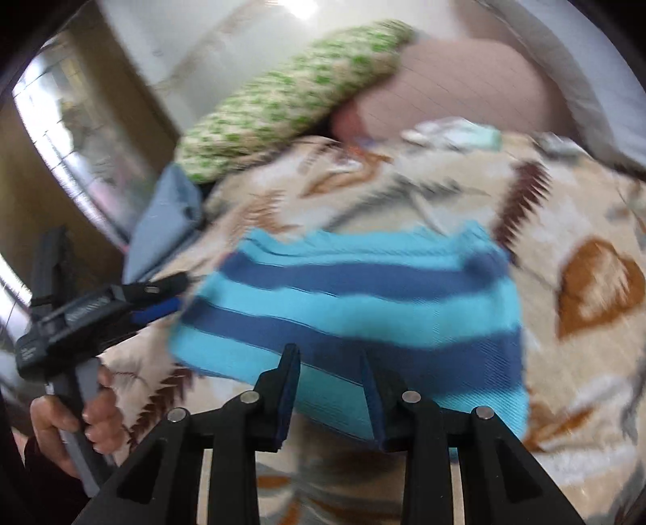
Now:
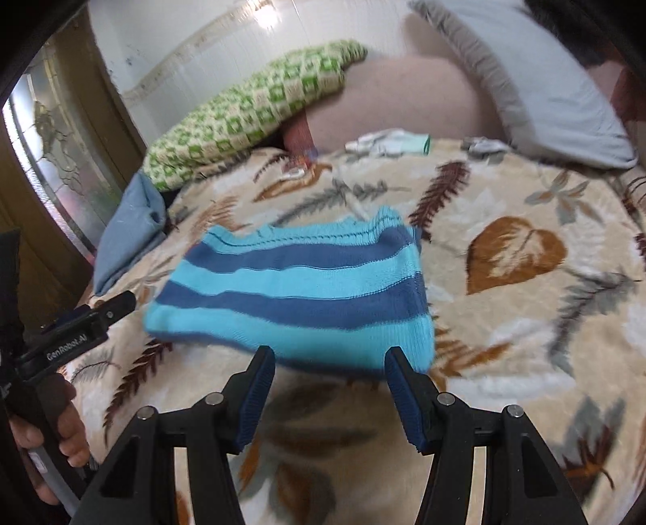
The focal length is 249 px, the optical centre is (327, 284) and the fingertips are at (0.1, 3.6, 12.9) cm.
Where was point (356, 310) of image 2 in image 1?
[436, 362]
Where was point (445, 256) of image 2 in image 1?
[533, 287]
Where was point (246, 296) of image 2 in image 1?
[294, 326]
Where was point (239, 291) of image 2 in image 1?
[285, 318]
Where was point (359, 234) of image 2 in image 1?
[439, 256]
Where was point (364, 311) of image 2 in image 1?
[447, 365]
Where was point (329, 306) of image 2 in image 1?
[402, 355]
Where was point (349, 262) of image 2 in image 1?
[427, 295]
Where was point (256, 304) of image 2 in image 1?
[307, 340]
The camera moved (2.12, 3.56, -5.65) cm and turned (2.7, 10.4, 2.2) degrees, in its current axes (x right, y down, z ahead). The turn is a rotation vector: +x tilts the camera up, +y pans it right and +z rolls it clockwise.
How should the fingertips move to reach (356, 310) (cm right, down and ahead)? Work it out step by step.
Same point in image 1: (436, 362)
Lens distortion: too large to triangulate
Depth ≈ 20.5 cm
Right of the camera = (x - centre x) × depth / focal length = (356 - 327) × 20.5 / 249 = 2.4 cm
Down from the camera = (y - centre y) × depth / focal length = (310 - 284) × 20.5 / 249 = 2.1 cm
From the fingertips = (right, down, depth) - fingertips = (2.4, 2.1, 20.5) - (0.1, 3.6, 12.9) = (2.3, -1.5, 7.6) cm
Between the fingers? no
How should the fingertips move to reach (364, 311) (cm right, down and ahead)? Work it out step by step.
Same point in image 1: (447, 365)
Lens distortion: too large to triangulate
Depth ≈ 20.0 cm
Right of the camera = (x - centre x) × depth / focal length = (364 - 327) × 20.0 / 249 = 3.0 cm
Down from the camera = (y - centre y) × depth / focal length = (311 - 284) × 20.0 / 249 = 2.2 cm
From the fingertips = (right, down, depth) - fingertips = (3.0, 2.2, 20.0) - (0.1, 3.6, 12.9) = (2.9, -1.4, 7.1) cm
Between the fingers? no
